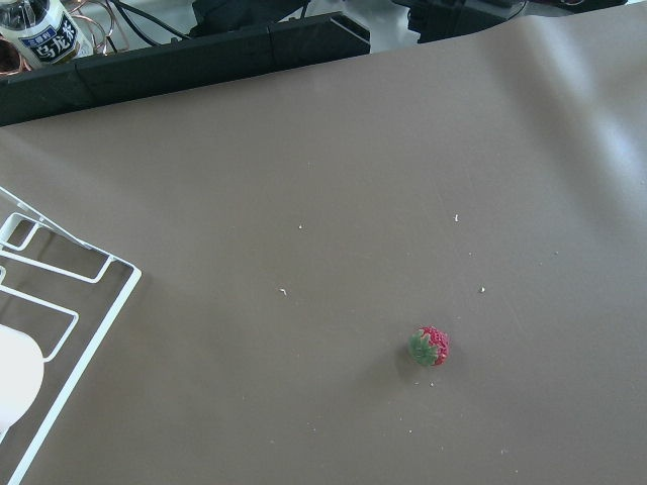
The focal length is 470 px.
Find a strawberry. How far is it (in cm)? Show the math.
Pixel: (430, 343)
Opposite edges: (408, 346), (448, 346)
Size in pixels = 448 - 408 = 40 px
True size ≈ 3.1 cm
Distance from the camera = focal length × true size / size in pixels = 470 × 3.1 / 40 = 36.4 cm
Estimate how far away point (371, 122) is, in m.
0.477
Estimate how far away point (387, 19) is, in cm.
64.3
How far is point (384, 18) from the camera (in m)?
0.643
